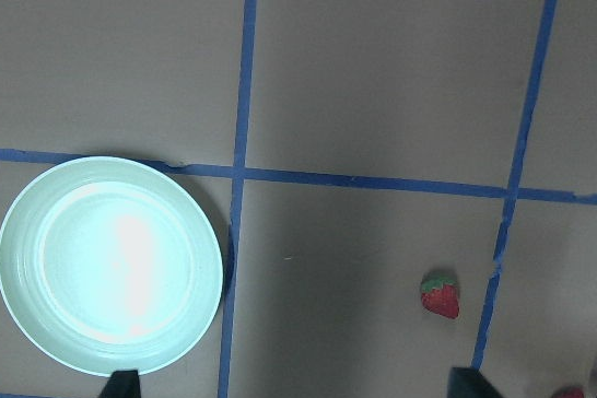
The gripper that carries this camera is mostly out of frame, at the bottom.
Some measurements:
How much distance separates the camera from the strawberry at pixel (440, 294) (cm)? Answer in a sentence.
The estimated depth of the strawberry at pixel (440, 294) from the camera is 43.7 centimeters.
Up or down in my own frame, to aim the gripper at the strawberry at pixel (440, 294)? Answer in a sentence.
In the tool frame, pointing straight at the strawberry at pixel (440, 294) requires the gripper to move down.
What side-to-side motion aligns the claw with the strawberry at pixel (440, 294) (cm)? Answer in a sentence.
In the left-right direction, the strawberry at pixel (440, 294) is displaced from the claw by 14.0 centimeters right.
